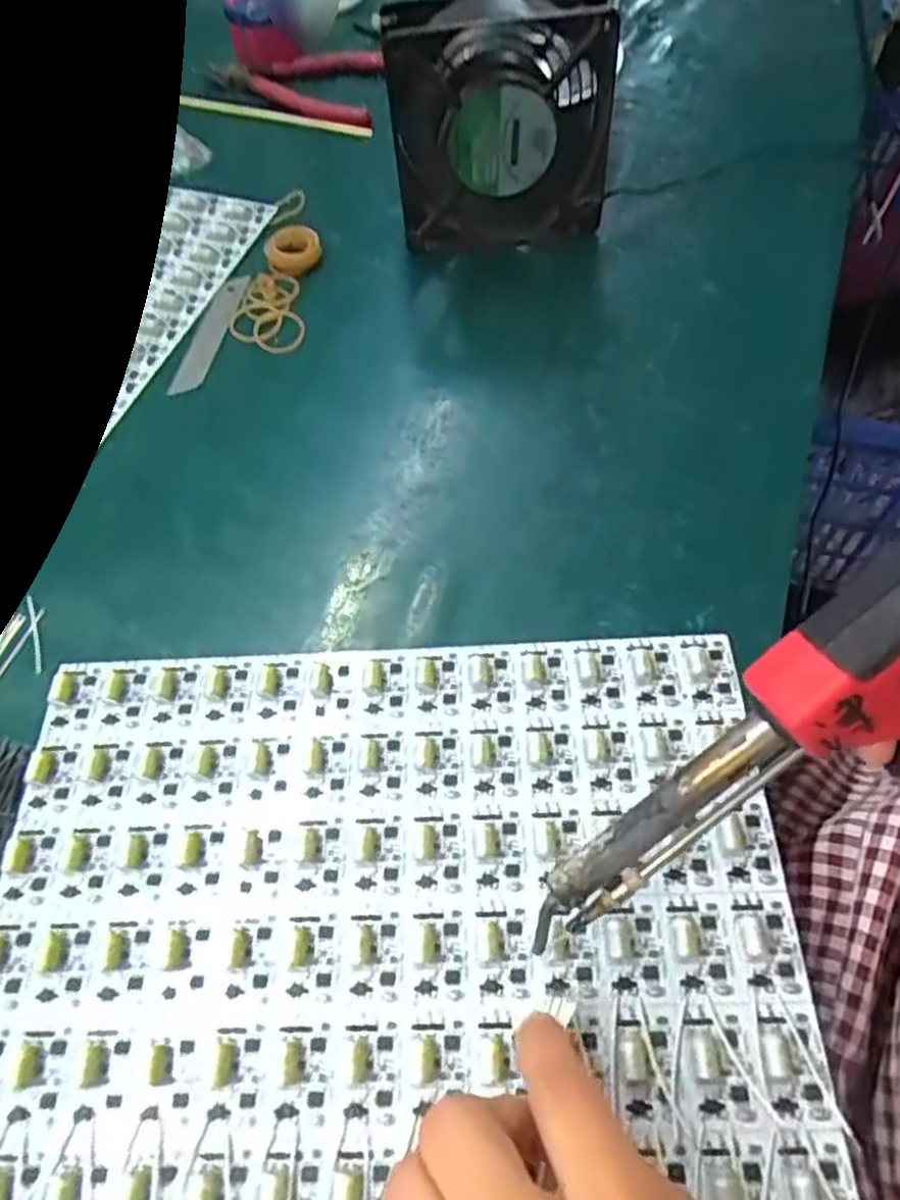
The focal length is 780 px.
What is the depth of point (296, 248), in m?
0.48
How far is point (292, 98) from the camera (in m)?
0.58
